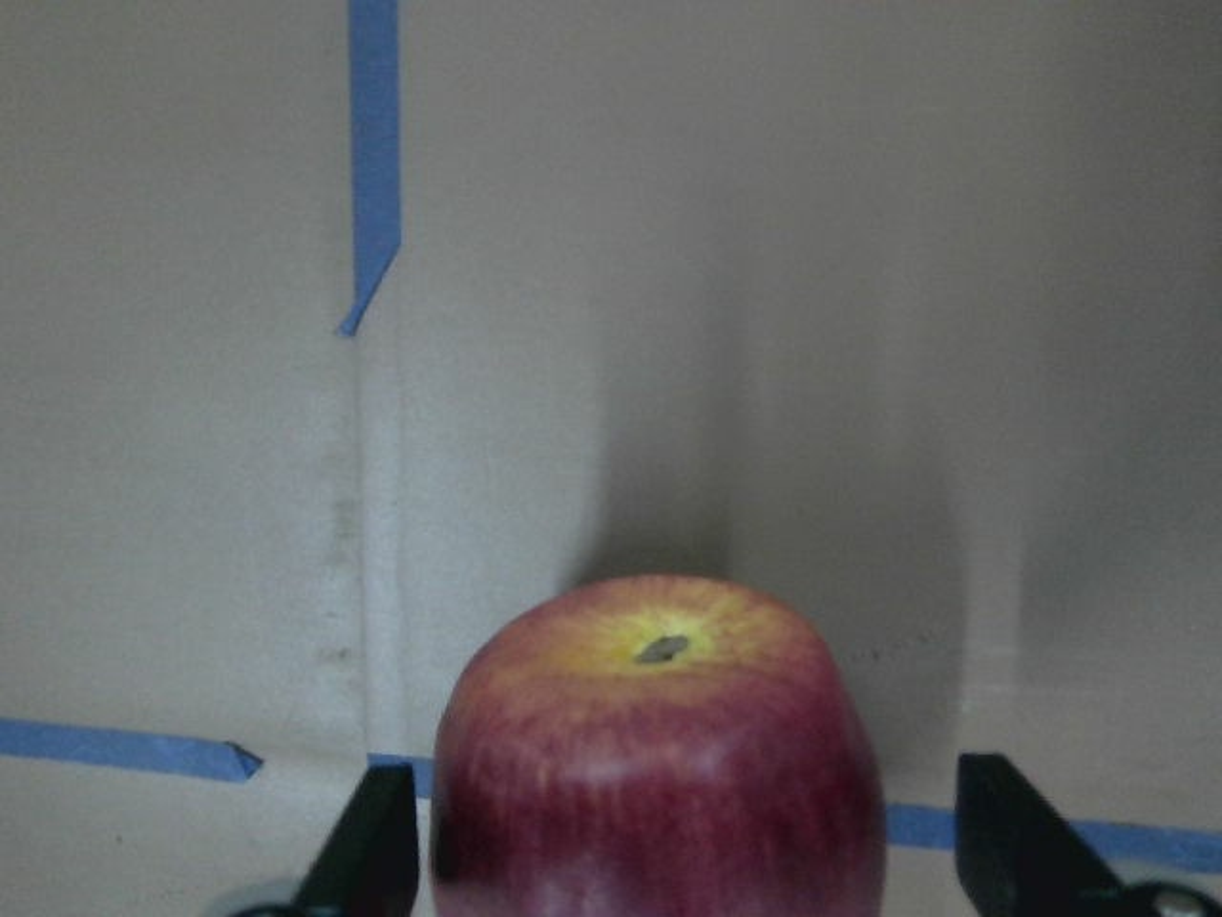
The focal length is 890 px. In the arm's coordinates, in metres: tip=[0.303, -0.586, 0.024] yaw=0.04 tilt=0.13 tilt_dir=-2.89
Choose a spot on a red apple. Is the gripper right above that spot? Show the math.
Red apple: pixel (655, 753)
Where the gripper would land: (689, 716)
Offset right in the image ≈ -0.001 m
Offset up in the image ≈ 0.020 m (measured parallel to the ground, though from here the point appears below the landing spot)
Image right, in the arm's axes = (cos(yaw), sin(yaw)) = (cos(0.04), sin(0.04)) = (0.999, 0.040)
Image up, in the arm's axes = (-sin(yaw), cos(yaw)) = (-0.040, 0.999)
Move = offset right × image right + offset up × image up = -0.001 × (0.999, 0.040) + 0.020 × (-0.040, 0.999) = (-0.002, 0.020) m
Target = tip + move = (0.303, -0.586) + (-0.002, 0.020) = (0.301, -0.566) m
Length of the move = √((-0.002)² + 0.020²) = 0.02010 m
Lined up (within 0.02 m)? 0.02010 ≥ 0.02, so no
